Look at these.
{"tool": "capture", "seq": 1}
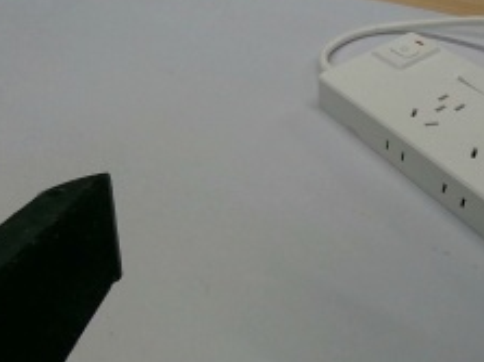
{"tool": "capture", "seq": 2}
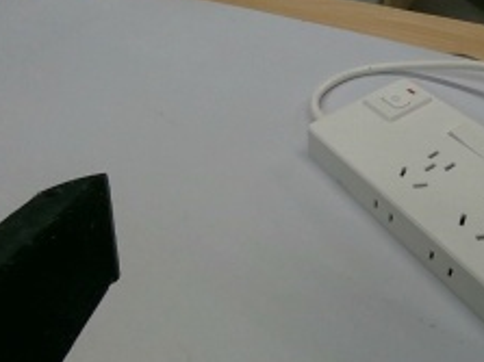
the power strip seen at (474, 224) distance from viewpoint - 22.8 centimeters.
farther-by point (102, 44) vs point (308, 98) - 11.3 centimeters.
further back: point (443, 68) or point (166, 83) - Point (166, 83).
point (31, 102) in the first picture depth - 37.9 centimeters.
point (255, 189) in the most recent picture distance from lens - 30.4 centimeters.
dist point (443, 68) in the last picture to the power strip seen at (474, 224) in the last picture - 16.2 centimeters.
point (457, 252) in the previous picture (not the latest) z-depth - 22.2 centimeters.
